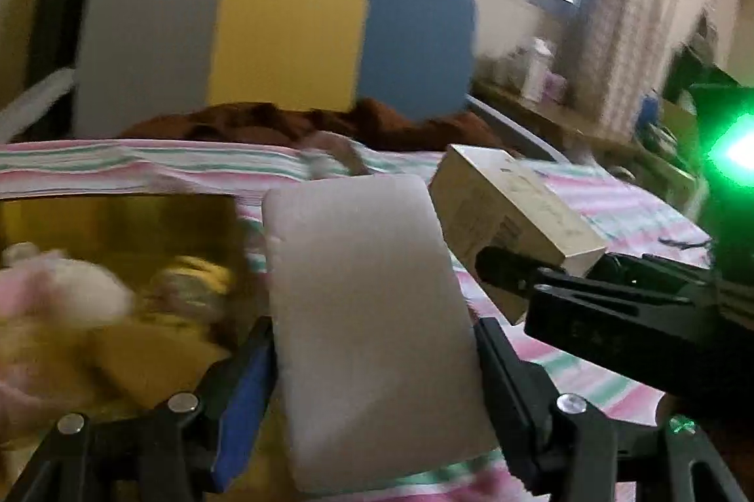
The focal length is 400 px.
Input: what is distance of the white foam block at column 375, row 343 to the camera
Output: 0.11m
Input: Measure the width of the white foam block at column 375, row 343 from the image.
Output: 0.06m
